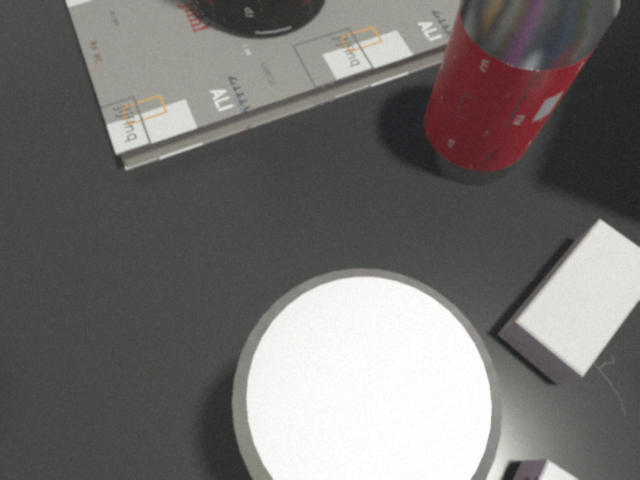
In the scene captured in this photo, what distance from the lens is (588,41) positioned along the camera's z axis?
0.19m

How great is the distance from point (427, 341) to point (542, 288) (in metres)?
0.13

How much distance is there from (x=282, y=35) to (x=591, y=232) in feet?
0.67

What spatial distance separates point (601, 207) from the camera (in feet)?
0.92

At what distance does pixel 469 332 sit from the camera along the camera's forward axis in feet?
0.42

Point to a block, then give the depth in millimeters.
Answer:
(578, 304), 231 millimeters

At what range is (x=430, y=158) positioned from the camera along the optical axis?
0.29m

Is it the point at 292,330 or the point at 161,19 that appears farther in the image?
the point at 161,19

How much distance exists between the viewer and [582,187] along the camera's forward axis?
286mm

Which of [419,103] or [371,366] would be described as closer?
[371,366]

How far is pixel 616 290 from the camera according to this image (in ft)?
0.77

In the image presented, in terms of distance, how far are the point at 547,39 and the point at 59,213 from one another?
24.9 cm

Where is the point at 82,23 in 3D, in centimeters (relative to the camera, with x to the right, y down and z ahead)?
(-14.5, -13.2, 31.0)

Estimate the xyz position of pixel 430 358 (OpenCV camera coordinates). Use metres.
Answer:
(0.027, 0.029, 0.125)

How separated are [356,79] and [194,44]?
99mm

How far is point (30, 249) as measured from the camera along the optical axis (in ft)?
0.88

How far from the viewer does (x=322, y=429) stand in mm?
118

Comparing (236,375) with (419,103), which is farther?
(419,103)
